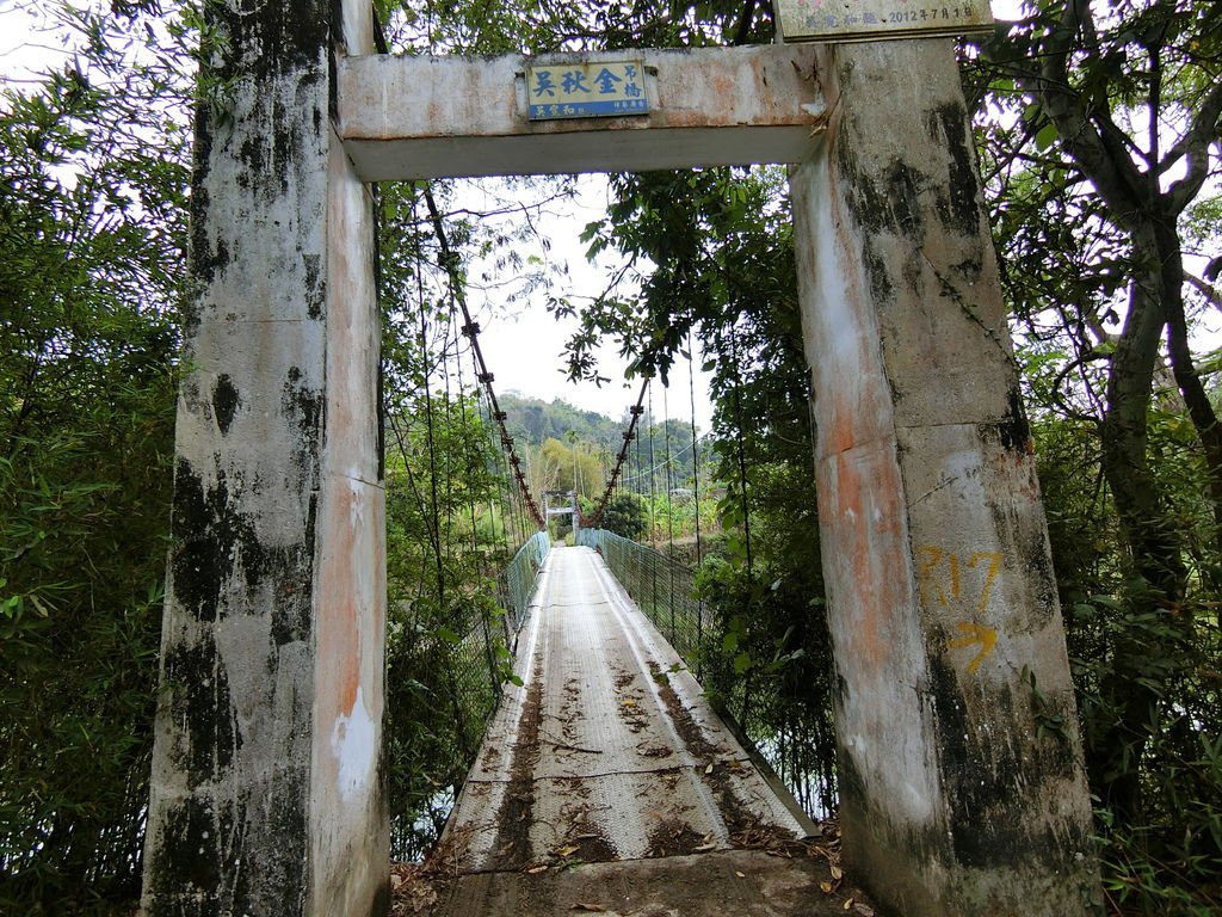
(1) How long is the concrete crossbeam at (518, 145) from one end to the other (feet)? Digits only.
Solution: 6.7
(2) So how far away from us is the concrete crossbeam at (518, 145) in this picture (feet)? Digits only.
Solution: 10.5
